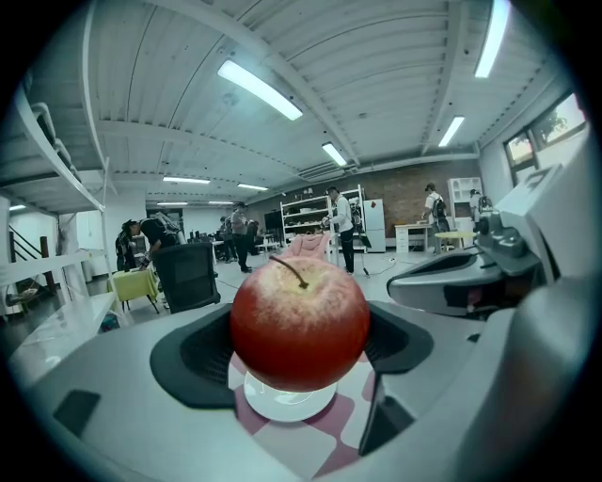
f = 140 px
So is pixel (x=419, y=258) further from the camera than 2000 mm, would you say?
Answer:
Yes
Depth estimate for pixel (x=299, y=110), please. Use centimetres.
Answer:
148.8 cm
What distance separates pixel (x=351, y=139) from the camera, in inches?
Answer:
112.2 in
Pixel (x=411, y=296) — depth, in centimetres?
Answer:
10.2 cm
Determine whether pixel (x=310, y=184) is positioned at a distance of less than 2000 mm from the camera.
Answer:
No
